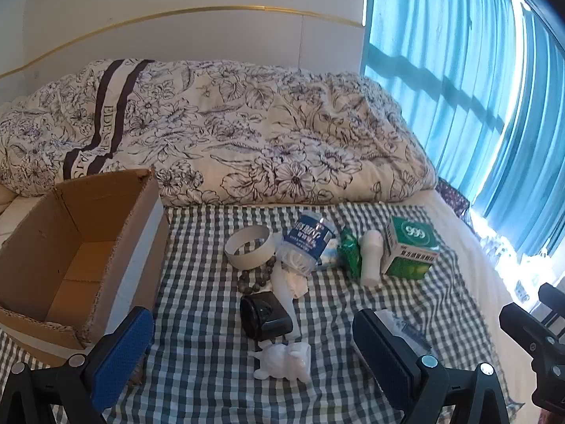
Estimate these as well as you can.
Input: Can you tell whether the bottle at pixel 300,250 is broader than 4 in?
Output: No
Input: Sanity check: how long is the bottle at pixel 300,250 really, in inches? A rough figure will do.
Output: About 3 in
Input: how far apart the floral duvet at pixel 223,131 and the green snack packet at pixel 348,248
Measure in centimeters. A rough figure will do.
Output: About 43 cm
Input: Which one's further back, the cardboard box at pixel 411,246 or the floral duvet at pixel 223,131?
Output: The floral duvet
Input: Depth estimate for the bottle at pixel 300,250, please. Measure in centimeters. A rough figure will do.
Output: About 35 cm
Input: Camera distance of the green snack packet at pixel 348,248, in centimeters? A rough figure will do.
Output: About 37 cm
